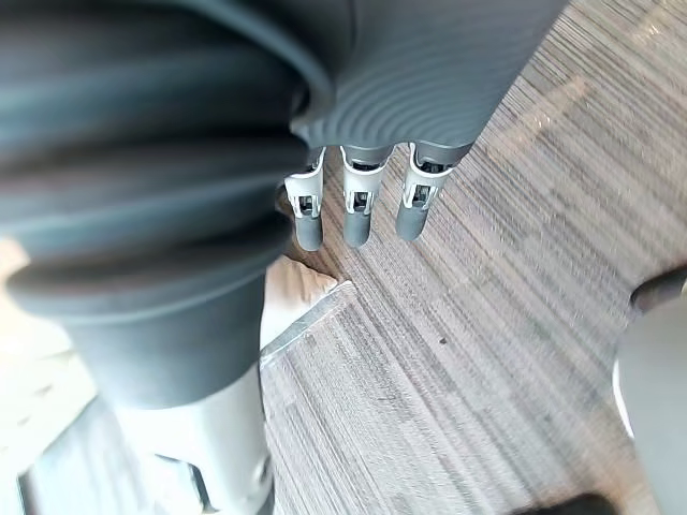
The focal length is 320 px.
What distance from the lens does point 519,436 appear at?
52.3 centimetres

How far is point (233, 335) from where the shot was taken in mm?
65

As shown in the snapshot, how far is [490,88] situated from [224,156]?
6.4cm

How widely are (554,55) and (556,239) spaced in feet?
0.952

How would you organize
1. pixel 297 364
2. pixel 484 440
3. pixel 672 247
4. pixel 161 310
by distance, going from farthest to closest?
pixel 297 364
pixel 484 440
pixel 672 247
pixel 161 310

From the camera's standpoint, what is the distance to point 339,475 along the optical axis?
0.689 metres

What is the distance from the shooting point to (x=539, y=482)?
50.8 centimetres

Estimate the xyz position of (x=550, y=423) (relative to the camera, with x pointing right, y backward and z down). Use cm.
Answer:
(33.3, -50.3, 23.5)

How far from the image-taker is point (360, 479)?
66.4cm

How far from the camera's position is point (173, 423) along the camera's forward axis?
0.213 feet

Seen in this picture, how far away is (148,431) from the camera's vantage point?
6.6 centimetres

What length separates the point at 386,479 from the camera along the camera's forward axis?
2.081ft

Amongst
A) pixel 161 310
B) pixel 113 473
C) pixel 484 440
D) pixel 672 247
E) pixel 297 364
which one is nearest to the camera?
pixel 161 310

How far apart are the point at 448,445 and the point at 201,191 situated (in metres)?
0.656

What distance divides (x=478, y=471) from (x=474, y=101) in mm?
641

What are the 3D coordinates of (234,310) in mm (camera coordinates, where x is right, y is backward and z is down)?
(-20, -64, 8)

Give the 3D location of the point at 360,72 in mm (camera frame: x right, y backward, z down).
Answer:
(5, -62, -38)

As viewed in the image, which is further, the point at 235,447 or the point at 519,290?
the point at 519,290

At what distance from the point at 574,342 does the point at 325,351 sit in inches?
17.52

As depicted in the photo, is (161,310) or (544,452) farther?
(544,452)

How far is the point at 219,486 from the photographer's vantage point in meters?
0.070

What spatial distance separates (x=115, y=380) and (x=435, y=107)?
0.296ft

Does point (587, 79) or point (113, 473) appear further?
point (113, 473)
